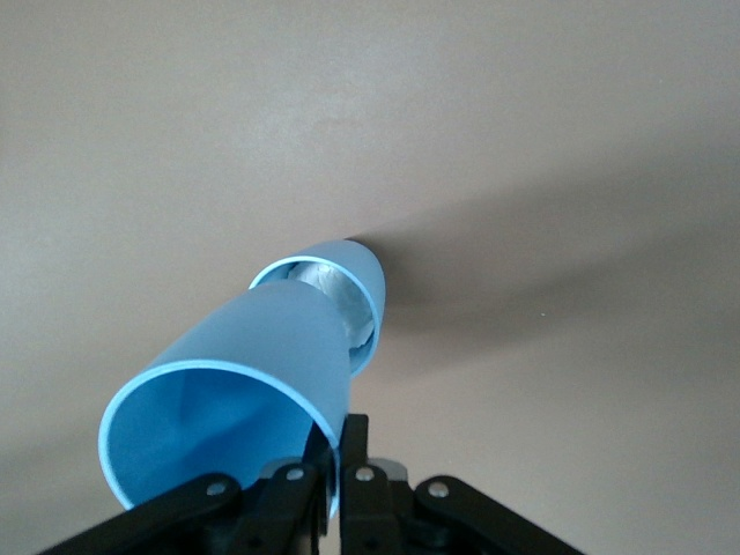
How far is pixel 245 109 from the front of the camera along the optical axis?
32.7 centimetres

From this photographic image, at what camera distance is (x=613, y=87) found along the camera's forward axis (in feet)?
0.943

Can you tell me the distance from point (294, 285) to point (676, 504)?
1.234 feet

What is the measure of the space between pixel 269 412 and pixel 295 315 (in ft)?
0.204

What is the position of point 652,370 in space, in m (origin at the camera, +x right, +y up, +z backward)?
(0.212, -0.069, -0.336)

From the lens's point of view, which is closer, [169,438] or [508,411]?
[169,438]

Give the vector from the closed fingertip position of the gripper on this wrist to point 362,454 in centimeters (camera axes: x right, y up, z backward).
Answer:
(0.8, 0.8, 3.3)

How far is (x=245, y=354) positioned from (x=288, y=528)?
5.7 centimetres

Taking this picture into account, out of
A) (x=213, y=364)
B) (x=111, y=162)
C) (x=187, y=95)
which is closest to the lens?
(x=213, y=364)

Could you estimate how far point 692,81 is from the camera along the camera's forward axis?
0.280 meters

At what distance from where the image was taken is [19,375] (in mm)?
433

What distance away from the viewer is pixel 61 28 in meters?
0.331

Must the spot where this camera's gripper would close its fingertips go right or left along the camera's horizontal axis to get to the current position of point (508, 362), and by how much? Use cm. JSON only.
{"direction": "right", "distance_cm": 11.7}

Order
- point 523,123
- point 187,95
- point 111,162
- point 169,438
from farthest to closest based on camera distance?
point 111,162, point 187,95, point 523,123, point 169,438

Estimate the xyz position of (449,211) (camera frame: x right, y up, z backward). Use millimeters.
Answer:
(55, 50, -326)

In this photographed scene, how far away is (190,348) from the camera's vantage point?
0.451ft

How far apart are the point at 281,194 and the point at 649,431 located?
1.125 feet

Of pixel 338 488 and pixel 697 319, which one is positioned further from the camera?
pixel 697 319

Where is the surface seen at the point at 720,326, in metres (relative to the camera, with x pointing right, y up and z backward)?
(0.251, -0.034, -0.320)

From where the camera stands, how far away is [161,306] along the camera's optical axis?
0.386 m

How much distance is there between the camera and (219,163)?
13.46 inches

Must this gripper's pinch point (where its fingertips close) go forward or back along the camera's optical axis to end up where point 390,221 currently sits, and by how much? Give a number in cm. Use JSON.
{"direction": "forward", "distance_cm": 17.1}

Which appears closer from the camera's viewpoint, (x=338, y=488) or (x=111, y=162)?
(x=338, y=488)

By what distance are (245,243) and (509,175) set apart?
0.207m

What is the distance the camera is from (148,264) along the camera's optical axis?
376mm

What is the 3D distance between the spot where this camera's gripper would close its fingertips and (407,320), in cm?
19.7

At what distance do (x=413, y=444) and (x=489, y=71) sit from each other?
29.9 centimetres
